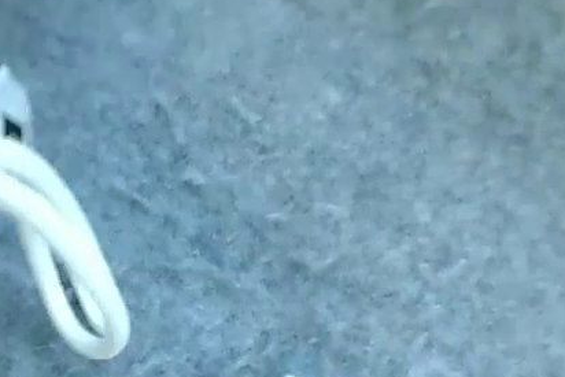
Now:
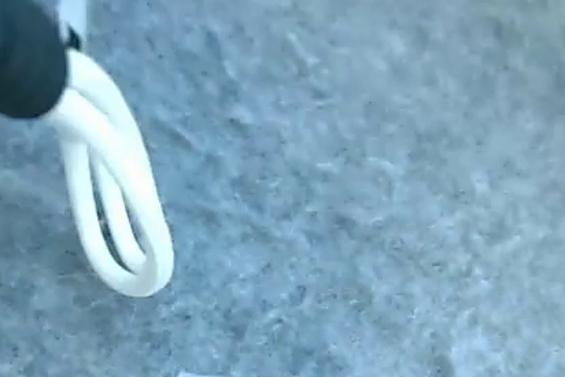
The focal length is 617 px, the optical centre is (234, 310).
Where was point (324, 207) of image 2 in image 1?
[278, 255]
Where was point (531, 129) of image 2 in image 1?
[467, 157]
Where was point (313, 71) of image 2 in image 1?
[256, 128]
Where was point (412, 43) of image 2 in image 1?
[345, 91]
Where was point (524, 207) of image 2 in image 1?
[468, 231]
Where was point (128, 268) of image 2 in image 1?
[96, 332]
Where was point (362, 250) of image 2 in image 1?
[317, 290]
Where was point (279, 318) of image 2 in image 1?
[246, 364]
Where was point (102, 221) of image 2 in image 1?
[68, 290]
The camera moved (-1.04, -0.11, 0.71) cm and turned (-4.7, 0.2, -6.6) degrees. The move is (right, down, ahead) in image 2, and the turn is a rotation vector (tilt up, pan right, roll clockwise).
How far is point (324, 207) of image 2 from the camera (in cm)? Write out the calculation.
In image 1: (278, 255)
Lens distortion: small
Corrected for the turn = (278, 255) rotated by (4.7, -0.2, 6.6) degrees = (285, 209)
Parallax in x = 285 - 324 = -39 px
Pixels from centre = 285 - 234 = 51 px
Depth = (focal length * move right - pixels from centre * move ahead) / parallax = (617 * (-1.04) - 51 * 0.71) / (-39) = (-641.68 - 36.21) / (-39) = -677.89 / (-39) = 17.4 cm
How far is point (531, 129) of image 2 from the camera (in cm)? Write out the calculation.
In image 1: (467, 157)
Lens distortion: small
Corrected for the turn = (467, 157) rotated by (4.7, -0.2, 6.6) degrees = (489, 131)
Parallax in x = 489 - 531 = -42 px
Pixels from centre = 489 - 234 = 255 px
Depth = (focal length * move right - pixels from centre * move ahead) / parallax = (617 * (-1.04) - 255 * 0.71) / (-42) = (-641.68 - 181.05) / (-42) = -822.73 / (-42) = 19.6 cm
